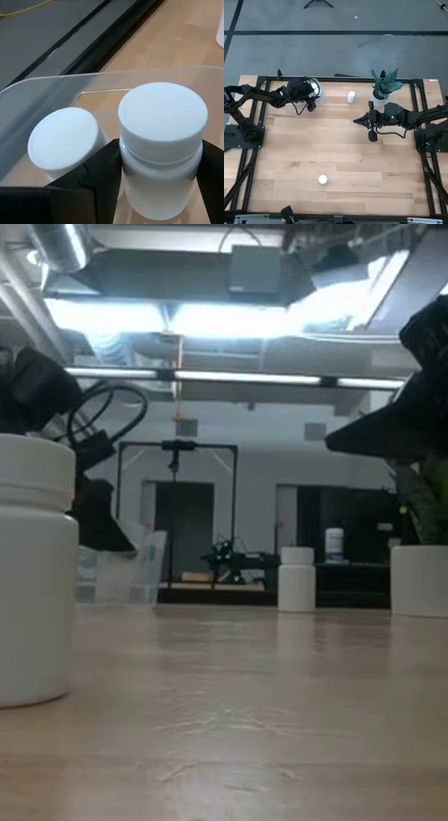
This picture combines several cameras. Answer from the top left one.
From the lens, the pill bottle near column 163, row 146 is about 7.0 centimeters away.
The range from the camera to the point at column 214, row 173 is 7.5 centimeters.
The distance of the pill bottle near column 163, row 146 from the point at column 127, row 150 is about 2.0 centimeters.
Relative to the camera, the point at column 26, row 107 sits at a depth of 12.0 centimeters.
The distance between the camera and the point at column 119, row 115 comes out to 7.9 centimeters.
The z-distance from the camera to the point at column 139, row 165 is 8.2 centimeters.
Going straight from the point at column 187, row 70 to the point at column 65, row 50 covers 156.5 centimeters.
